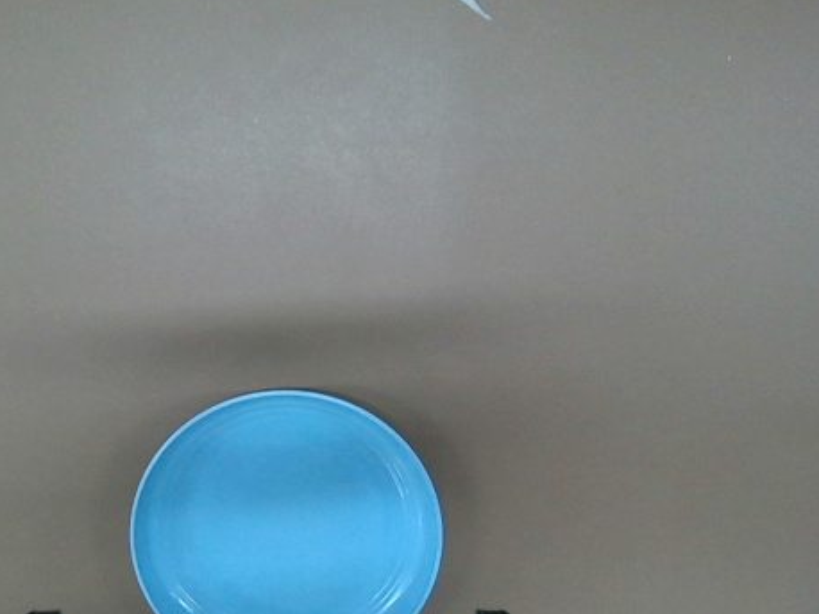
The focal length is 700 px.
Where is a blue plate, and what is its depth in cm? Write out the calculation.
Pixel: (287, 512)
Edges: (131, 535), (440, 535)
Size in pixels = 440 - 131 = 309 px
Physical size: about 19.7 cm
Depth = focal length * physical size / size in pixels = 700 * 19.7 / 309 = 44.6 cm
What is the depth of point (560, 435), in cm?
45.1
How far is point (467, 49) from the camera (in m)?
0.404
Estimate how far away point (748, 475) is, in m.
0.457
